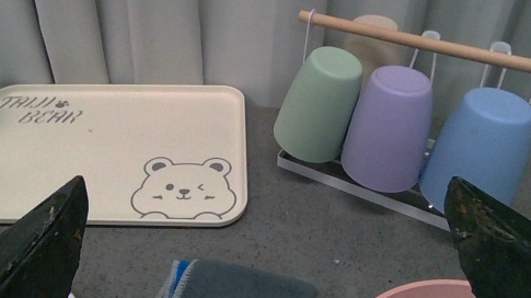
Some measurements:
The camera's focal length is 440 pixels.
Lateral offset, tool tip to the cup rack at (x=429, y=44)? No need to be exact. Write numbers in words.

right: eight inches

